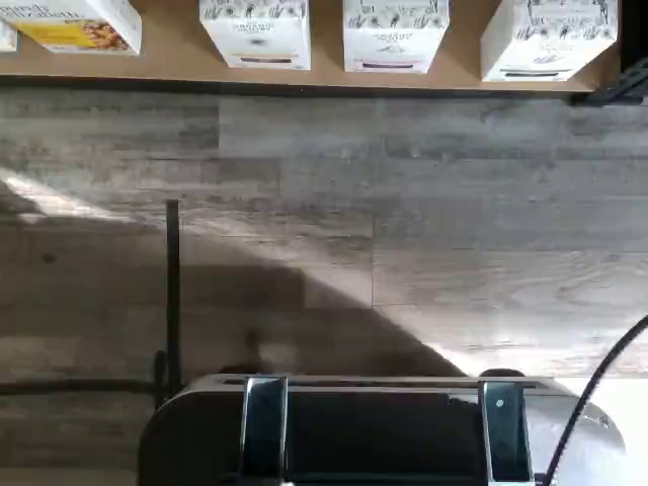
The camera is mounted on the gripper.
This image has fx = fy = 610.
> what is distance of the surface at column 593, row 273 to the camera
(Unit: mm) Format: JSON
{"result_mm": 953}
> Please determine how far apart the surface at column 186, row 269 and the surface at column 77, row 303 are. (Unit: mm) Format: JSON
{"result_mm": 181}
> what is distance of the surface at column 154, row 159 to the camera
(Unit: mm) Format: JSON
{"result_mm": 972}
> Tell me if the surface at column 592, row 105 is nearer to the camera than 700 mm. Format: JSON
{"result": false}
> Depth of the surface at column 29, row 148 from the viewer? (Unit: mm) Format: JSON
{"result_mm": 976}
